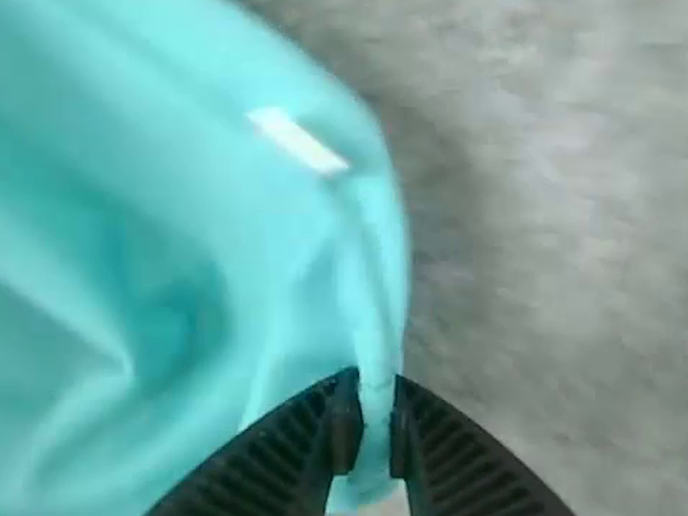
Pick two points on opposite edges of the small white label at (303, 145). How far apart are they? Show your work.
Physical span: about 1.9 cm
Endpoints: (258, 110), (338, 173)
Span in pixels = sqrt((338 - 258)^2 + (173 - 110)^2) = 102 px
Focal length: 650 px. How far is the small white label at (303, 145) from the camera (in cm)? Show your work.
Depth = focal length * physical span / span in pixels = 650 * 1.9 / 102 = 12.1 cm
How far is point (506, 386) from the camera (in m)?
0.165
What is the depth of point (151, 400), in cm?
14.5
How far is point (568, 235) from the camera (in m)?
0.156
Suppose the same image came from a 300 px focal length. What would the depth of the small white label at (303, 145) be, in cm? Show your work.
Depth = focal length * physical span / span in pixels = 300 * 1.9 / 102 = 5.6 cm
